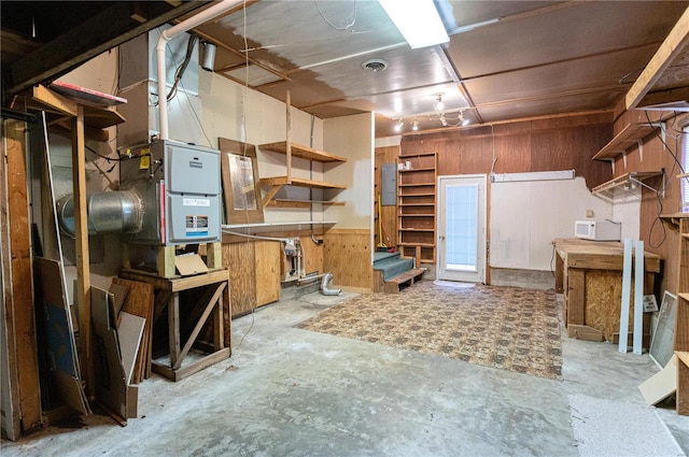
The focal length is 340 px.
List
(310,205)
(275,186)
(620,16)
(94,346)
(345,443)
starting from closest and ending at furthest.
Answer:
(345,443), (94,346), (620,16), (275,186), (310,205)

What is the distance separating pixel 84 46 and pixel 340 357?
2666mm

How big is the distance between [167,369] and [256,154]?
287cm

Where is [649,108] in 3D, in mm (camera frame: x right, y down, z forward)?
(1903, -752, 2146)

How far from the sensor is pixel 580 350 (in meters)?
3.19

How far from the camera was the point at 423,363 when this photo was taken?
9.42 ft

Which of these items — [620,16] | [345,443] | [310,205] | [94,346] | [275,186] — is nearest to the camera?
[345,443]

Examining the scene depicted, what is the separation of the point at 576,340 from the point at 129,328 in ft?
13.2

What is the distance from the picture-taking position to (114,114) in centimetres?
243

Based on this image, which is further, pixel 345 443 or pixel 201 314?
pixel 201 314

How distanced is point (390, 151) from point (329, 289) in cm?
331

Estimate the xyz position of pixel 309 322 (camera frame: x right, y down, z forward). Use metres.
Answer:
(-0.41, 1.09, 4.02)

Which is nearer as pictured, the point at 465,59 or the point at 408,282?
the point at 465,59

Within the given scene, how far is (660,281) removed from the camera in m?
3.39

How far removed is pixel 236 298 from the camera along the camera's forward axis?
4.13 metres

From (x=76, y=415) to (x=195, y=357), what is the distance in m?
0.97

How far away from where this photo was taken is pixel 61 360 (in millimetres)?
2074

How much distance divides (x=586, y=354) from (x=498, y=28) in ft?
9.84

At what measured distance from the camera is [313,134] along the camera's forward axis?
228 inches

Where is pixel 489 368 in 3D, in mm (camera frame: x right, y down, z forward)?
(1172, 1132, 2785)

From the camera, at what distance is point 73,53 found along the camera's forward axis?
1.48 metres

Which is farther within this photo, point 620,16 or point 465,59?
point 465,59

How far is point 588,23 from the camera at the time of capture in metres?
2.92
